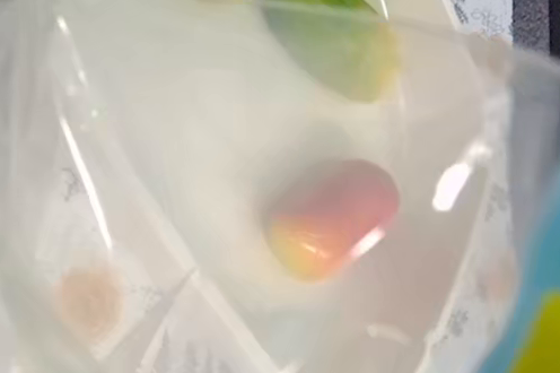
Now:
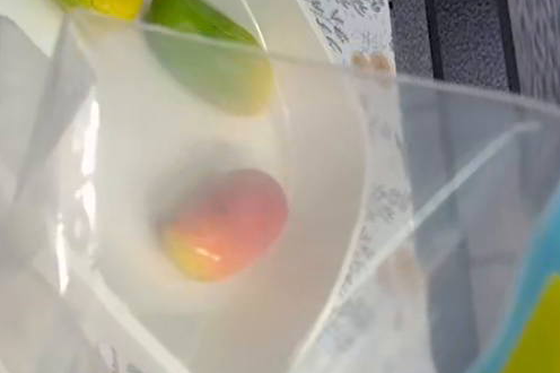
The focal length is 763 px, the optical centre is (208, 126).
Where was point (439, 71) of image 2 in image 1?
[558, 60]
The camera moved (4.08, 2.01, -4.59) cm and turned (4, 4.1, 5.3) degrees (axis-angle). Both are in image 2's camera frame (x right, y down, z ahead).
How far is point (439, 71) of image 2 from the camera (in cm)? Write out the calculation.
In image 1: (558, 60)
Lens distortion: small
Corrected for the turn = (558, 60) rotated by (-4, -4.1, -5.3) degrees = (488, 86)
Disparity in x = 488 - 439 = 49 px
Pixels from centre = 488 - 208 = 280 px
Depth = (focal length * move right - pixels from centre * move ahead) / disparity = (763 * 4.08 - 280 * (-4.59)) / 49 = (3113.04 - (-1285.2)) / 49 = 4398.24 / 49 = 89.8 cm
